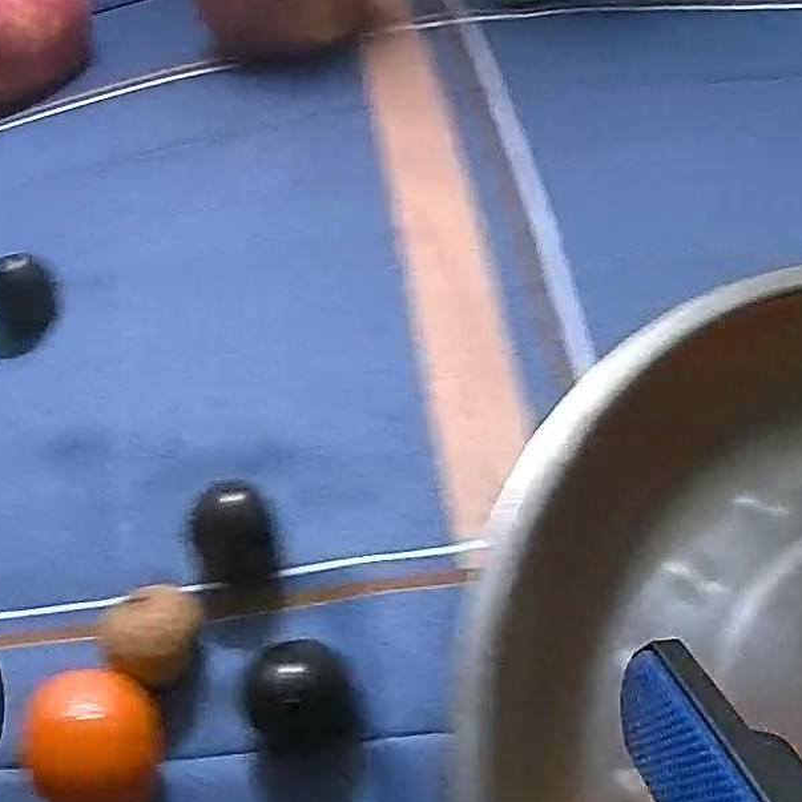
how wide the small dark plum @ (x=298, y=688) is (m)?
0.025 m.
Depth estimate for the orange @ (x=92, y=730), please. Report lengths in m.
0.164 m.
